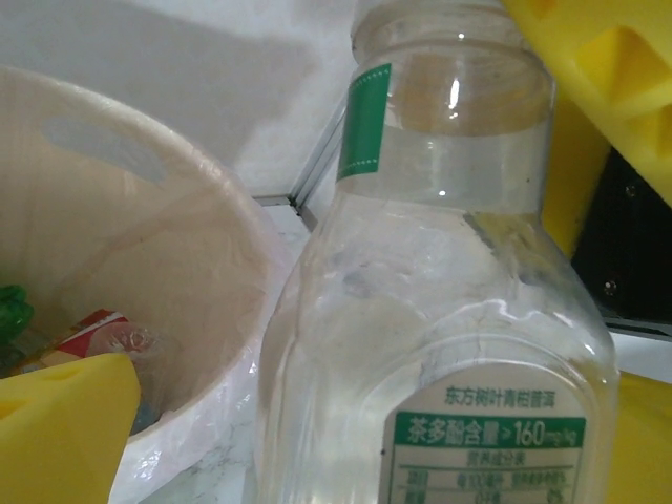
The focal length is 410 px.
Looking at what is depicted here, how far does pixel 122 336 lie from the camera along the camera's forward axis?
355 millimetres

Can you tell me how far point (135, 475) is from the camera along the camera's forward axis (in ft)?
0.572

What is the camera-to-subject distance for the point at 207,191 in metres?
0.301

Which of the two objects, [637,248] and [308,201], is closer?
[637,248]

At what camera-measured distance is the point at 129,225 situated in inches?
13.68

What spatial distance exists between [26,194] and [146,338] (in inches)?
5.89

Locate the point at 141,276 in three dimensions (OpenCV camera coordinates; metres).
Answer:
(-0.172, 0.023, 0.364)

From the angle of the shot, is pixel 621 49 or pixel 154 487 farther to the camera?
pixel 154 487

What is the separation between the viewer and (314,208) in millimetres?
893

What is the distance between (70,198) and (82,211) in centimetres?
1.3

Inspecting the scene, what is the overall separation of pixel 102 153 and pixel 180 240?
0.088 meters

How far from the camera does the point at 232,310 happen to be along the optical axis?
0.890 feet

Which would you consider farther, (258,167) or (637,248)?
(258,167)

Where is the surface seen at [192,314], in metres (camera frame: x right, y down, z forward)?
(-0.116, 0.053, 0.336)

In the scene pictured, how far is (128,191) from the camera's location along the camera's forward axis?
0.334 meters

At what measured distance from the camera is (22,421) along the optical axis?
6.4cm

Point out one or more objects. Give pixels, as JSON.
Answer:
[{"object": "green label", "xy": [365, 124]}]

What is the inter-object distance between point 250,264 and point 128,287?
0.561 feet
